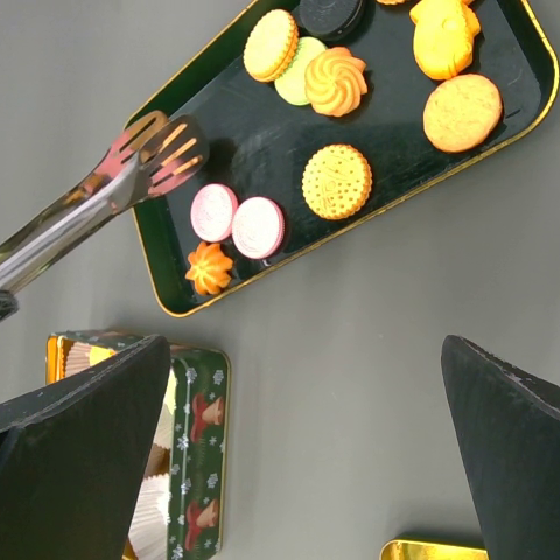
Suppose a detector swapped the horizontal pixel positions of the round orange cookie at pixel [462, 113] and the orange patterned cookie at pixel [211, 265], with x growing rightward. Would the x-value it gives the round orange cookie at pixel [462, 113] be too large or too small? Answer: too small
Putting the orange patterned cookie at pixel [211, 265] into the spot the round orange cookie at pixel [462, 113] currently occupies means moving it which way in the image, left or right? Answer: right
